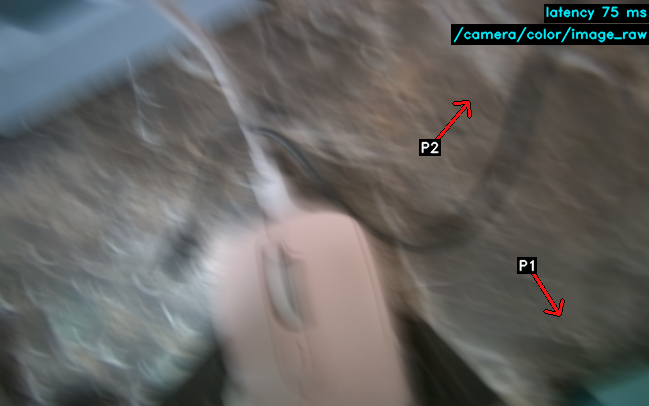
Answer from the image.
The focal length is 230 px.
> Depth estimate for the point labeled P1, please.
0.092 m
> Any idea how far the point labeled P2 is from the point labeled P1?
0.088 m
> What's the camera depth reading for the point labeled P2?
0.083 m
